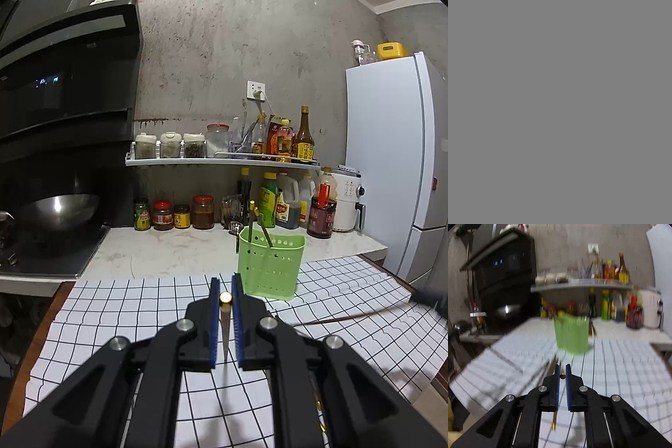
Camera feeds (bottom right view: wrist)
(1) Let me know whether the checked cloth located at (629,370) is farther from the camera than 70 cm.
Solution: No.
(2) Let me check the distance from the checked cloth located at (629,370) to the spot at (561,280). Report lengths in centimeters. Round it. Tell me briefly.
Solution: Somewhere around 75 cm.
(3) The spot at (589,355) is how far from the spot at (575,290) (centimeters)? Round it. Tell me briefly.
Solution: They're about 63 cm apart.
